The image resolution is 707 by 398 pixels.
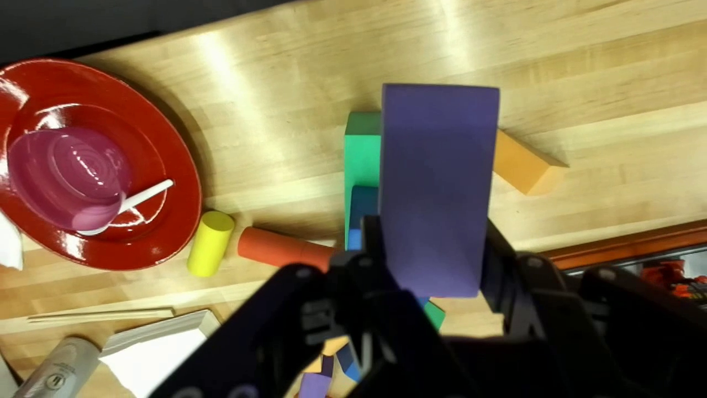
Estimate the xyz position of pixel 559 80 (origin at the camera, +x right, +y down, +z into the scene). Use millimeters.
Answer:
(202, -117, 399)

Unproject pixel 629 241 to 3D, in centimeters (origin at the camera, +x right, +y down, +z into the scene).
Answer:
(31.8, 4.9, 46.8)

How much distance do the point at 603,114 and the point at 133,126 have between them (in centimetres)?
49.4

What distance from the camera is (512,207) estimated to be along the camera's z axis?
46.6cm

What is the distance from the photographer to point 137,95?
15.89 inches

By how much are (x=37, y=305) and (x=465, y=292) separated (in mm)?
668

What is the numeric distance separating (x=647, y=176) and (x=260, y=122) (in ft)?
1.388

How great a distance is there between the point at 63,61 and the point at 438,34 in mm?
361

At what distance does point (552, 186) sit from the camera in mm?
427

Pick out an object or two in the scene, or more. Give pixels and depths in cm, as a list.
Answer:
- purple block (439, 161): 13.6 cm

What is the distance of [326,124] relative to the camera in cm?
43.2

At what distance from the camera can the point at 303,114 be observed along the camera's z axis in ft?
1.404

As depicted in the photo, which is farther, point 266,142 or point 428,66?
point 266,142

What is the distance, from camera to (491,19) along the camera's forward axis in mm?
377

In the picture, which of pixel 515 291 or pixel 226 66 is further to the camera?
pixel 226 66

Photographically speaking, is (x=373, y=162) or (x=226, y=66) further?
(x=226, y=66)

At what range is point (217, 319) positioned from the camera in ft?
1.889

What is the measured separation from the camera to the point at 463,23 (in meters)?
0.380
